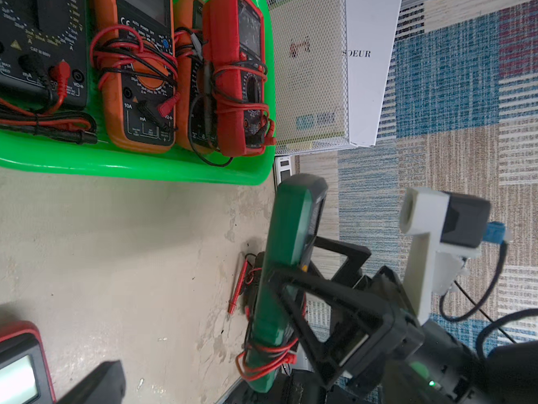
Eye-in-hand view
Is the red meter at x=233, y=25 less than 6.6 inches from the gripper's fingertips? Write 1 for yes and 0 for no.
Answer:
0
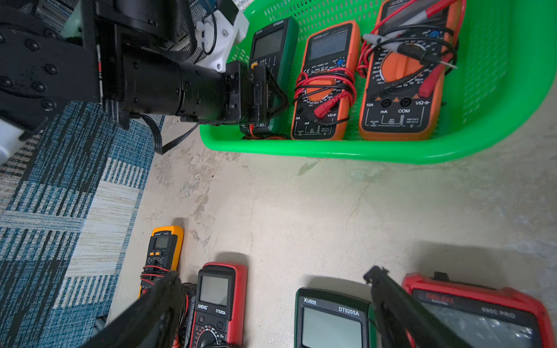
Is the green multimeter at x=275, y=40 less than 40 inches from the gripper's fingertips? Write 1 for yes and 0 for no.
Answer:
1
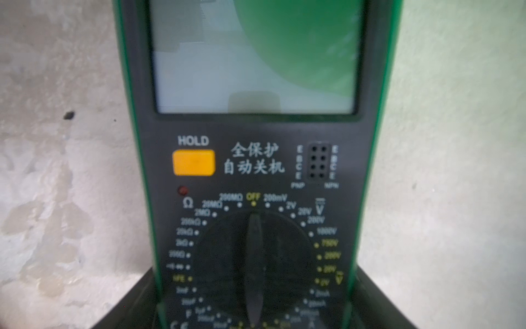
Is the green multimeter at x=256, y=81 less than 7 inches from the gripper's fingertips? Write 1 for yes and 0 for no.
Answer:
1
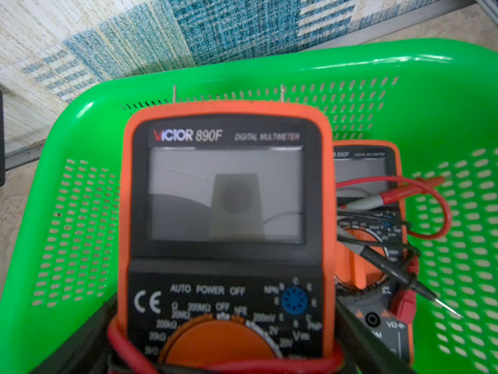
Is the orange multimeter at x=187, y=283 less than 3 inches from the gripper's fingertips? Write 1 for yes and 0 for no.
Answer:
1
